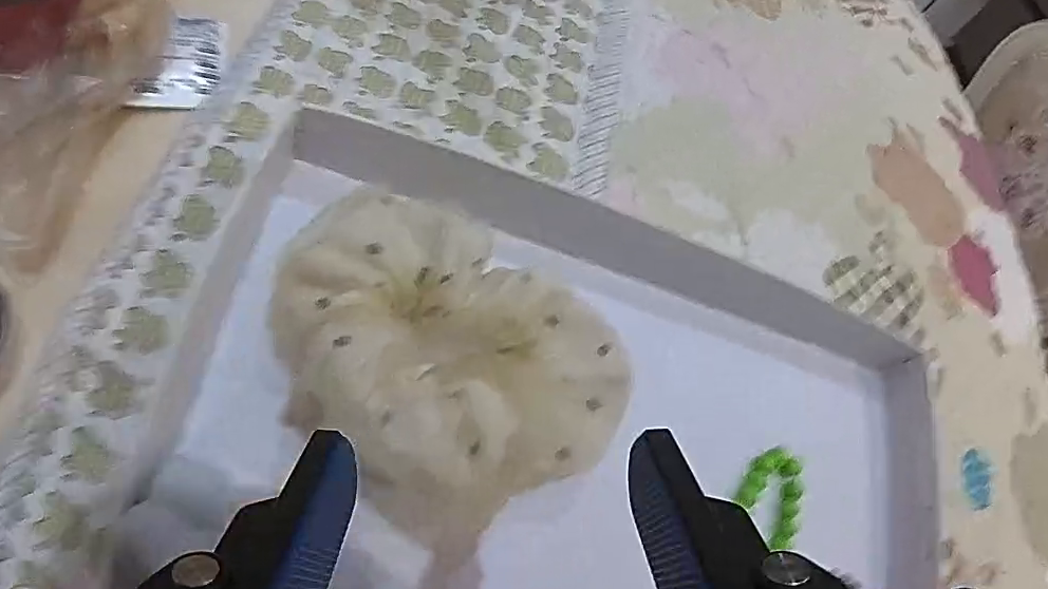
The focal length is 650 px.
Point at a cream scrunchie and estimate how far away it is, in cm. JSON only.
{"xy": [473, 386], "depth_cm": 20.5}
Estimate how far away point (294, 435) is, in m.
0.211
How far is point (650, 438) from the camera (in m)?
0.114
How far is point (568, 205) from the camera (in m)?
0.261
